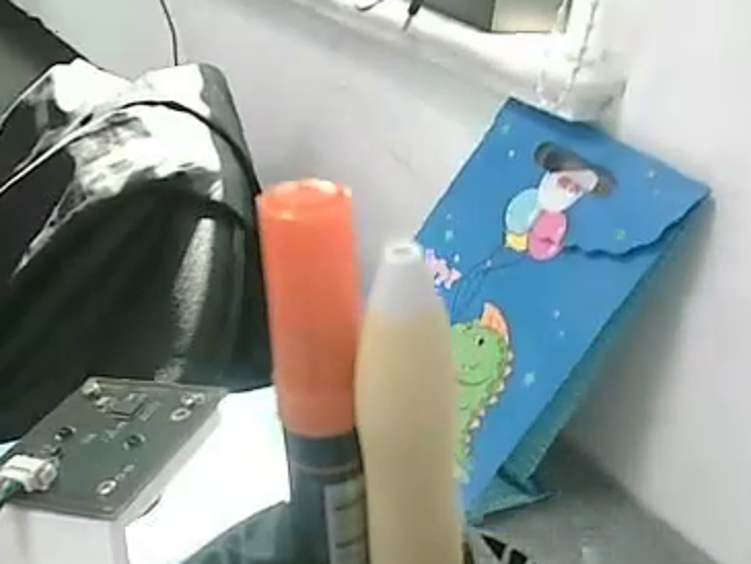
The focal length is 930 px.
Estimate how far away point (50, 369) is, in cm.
74.0
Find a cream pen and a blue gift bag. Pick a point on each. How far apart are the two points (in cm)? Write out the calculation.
Cream pen: pixel (406, 388), depth: about 10.6 cm
Blue gift bag: pixel (544, 239), depth: about 60.8 cm
Gap across the image: about 11.2 cm
Depth gap = 60.8 - 10.6 = 50.2 cm
Total distance = sqrt(gap across the image^2 + depth gap^2) = sqrt(11.2^2 + 50.2^2) = 51.4 cm
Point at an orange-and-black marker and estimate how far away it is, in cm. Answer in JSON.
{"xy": [305, 217], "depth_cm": 10.3}
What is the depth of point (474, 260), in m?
0.641
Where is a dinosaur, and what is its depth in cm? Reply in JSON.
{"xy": [484, 361], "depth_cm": 61.8}
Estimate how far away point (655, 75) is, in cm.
57.0
